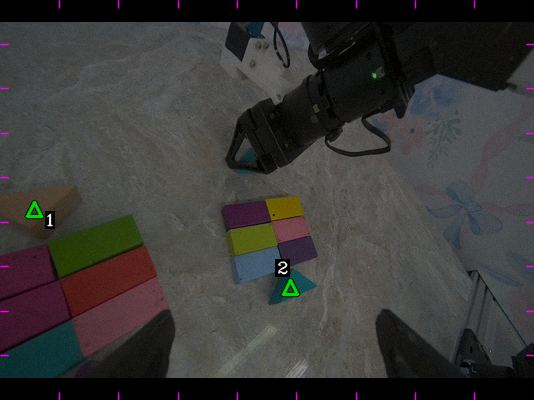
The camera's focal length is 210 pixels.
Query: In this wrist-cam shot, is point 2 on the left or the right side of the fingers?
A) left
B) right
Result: B
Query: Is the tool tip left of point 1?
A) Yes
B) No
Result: B
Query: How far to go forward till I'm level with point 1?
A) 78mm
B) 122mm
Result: A
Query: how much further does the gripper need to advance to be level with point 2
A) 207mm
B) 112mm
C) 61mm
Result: B
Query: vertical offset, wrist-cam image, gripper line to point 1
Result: Up 8mm.
